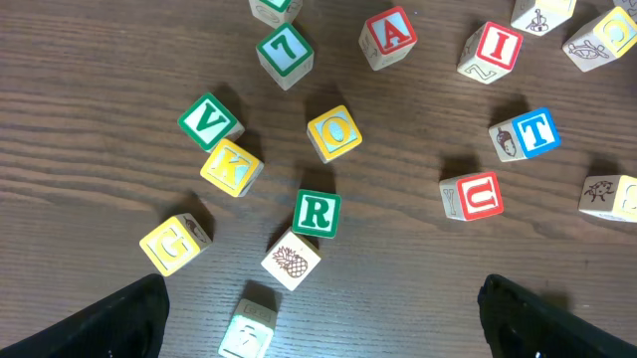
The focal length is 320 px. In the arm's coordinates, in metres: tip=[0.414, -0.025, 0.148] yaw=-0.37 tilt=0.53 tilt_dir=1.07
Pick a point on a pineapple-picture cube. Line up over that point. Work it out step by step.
Pineapple-picture cube: at (293, 258)
Where the gripper would land: (304, 241)
Error right in the picture ≈ -0.008 m
Error up in the picture ≈ -0.011 m
Picture right, in the arm's axes = (cos(yaw), sin(yaw)) = (cos(-0.37), sin(-0.37)) = (0.932, -0.362)
Picture up, in the arm's axes = (-sin(yaw), cos(yaw)) = (0.362, 0.932)
Move = error right * picture right + error up * picture up = -0.008 * (0.932, -0.362) + (-0.011) * (0.362, 0.932) = (-0.011, -0.007) m
Target = tip + move = (0.414, -0.025) + (-0.011, -0.007) = (0.403, -0.032) m
Distance to move = sqrt((-0.011)^2 + (-0.007)^2) = 0.013 m
Lined up before moving (within 0.02 m)? 0.013 < 0.02, so yes
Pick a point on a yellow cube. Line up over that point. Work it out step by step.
Yellow cube: at (231, 169)
Where the gripper would land: (304, 241)
Error right in the picture ≈ -0.051 m
Error up in the picture ≈ 0.048 m
Picture right, in the arm's axes = (cos(yaw), sin(yaw)) = (cos(-0.37), sin(-0.37)) = (0.932, -0.362)
Picture up, in the arm's axes = (-sin(yaw), cos(yaw)) = (0.362, 0.932)
Move = error right * picture right + error up * picture up = -0.051 * (0.932, -0.362) + 0.048 * (0.362, 0.932) = (-0.030, 0.063) m
Target = tip + move = (0.414, -0.025) + (-0.030, 0.063) = (0.384, 0.038) m
Distance to move = sqrt((-0.030)^2 + 0.063^2) = 0.070 m
Lined up before moving (within 0.02 m)? 0.070 >= 0.02, so no
